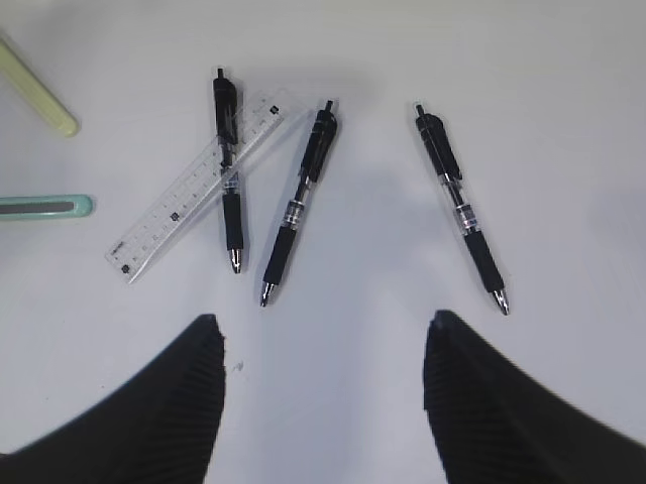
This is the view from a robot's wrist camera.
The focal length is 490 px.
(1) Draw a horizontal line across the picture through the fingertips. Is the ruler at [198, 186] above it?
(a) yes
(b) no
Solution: a
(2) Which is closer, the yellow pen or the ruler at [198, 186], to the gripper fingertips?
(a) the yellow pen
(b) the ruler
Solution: b
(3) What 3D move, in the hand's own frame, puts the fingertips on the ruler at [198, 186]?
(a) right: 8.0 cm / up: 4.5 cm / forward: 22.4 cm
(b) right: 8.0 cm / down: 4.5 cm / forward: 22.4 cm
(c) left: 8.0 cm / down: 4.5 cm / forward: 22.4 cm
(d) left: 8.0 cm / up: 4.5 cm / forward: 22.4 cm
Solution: c
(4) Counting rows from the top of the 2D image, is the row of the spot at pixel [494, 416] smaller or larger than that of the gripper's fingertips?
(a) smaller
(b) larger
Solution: b
